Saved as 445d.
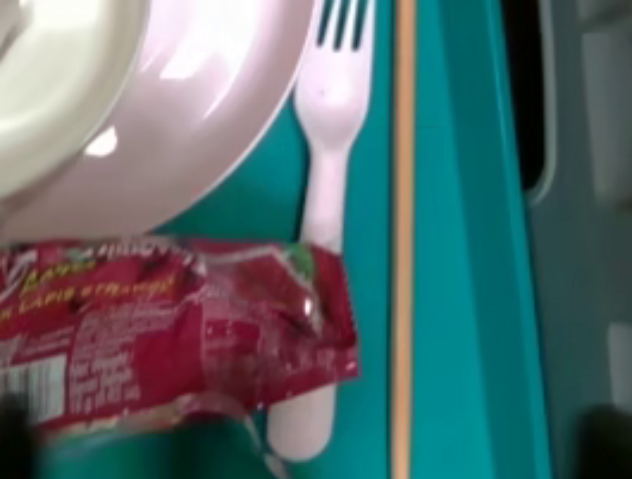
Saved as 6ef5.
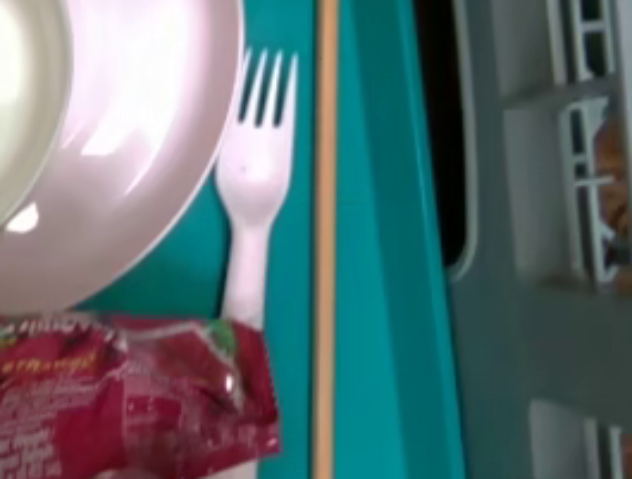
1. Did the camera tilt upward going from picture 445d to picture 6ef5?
Yes
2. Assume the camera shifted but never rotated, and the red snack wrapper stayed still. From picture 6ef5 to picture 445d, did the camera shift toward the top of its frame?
No
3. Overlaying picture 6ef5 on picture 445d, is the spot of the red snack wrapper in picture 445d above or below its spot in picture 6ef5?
Above
